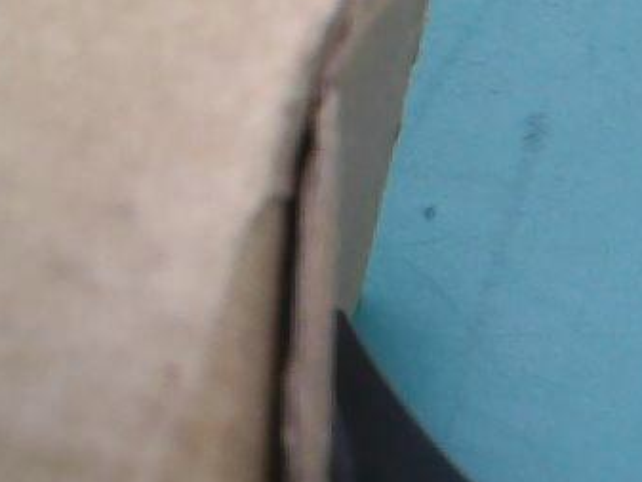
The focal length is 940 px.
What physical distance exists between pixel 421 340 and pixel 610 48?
99 millimetres

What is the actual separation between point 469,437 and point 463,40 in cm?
11.1

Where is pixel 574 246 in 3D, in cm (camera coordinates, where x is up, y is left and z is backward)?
(-0.1, -6.6, -25.4)

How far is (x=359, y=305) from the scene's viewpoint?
10.05 inches

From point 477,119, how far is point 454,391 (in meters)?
0.075

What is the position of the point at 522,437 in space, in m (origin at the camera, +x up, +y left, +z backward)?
(-0.047, -0.049, -0.242)

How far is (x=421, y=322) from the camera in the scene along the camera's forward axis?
9.94 inches

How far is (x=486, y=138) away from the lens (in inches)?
10.42

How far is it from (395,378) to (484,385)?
2.2 centimetres

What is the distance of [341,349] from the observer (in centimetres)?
10.9

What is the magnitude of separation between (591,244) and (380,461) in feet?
0.589

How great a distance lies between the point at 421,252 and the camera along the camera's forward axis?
0.258 metres

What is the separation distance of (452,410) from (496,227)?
0.049 m

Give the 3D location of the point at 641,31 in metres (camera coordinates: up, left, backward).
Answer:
(0.059, -0.090, -0.268)

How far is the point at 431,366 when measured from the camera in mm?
249

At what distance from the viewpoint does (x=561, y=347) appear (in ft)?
0.811

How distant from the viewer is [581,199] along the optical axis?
10.12 inches

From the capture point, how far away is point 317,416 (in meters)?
0.095
